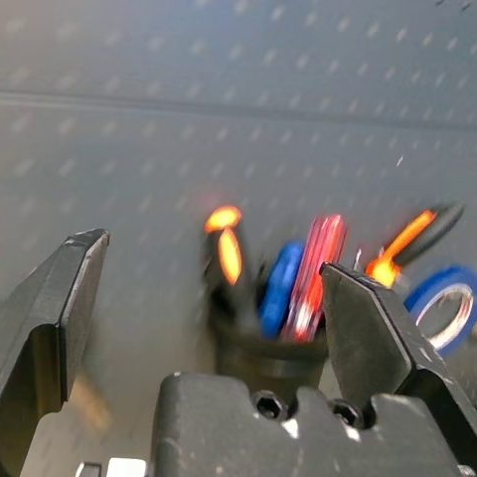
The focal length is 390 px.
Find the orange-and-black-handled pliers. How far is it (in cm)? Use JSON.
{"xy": [430, 226], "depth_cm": 32.4}
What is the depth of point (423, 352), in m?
0.083
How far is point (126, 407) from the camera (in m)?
0.320
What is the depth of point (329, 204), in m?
0.297
